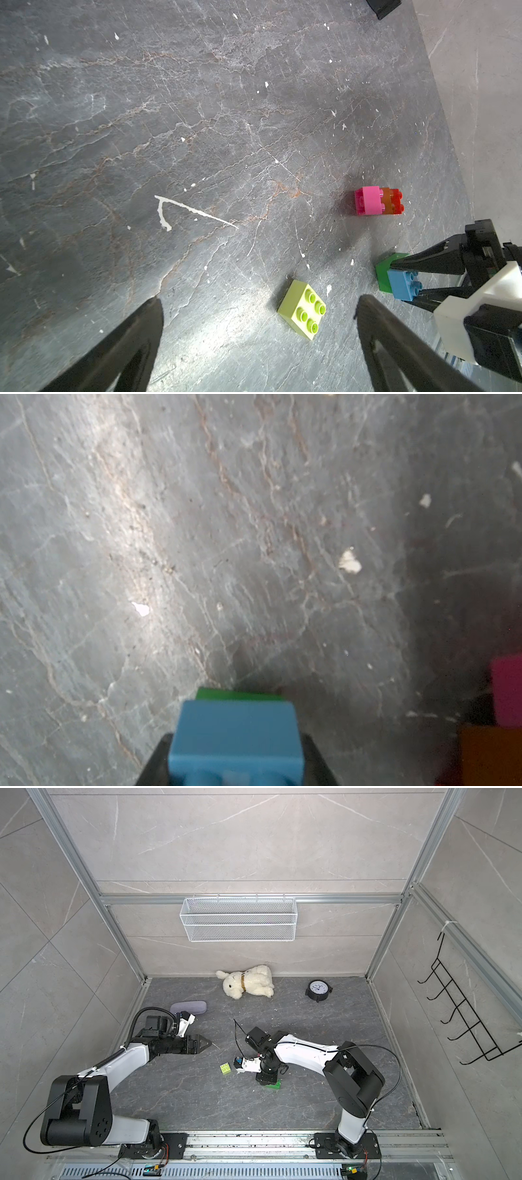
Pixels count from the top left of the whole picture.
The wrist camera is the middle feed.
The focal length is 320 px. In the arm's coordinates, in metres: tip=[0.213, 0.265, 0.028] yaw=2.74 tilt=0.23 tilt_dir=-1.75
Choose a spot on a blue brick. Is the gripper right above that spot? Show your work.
Blue brick: pixel (236, 739)
Where the gripper would land: (243, 748)
Error right in the picture ≈ -0.001 m
Error up in the picture ≈ 0.015 m
Picture right, in the arm's axes = (cos(yaw), sin(yaw)) = (cos(2.74), sin(2.74)) = (-0.920, 0.391)
Picture up, in the arm's axes = (-sin(yaw), cos(yaw)) = (-0.391, -0.920)
Move = error right * picture right + error up * picture up = -0.001 * (-0.920, 0.391) + 0.015 * (-0.391, -0.920) = (-0.005, -0.014) m
New position = tip + move = (0.213, 0.265) + (-0.005, -0.014) = (0.208, 0.251) m
Length of the move = sqrt((-0.005)^2 + (-0.014)^2) = 0.015 m
Lined up (within 0.02 m)? 0.015 < 0.02, so yes
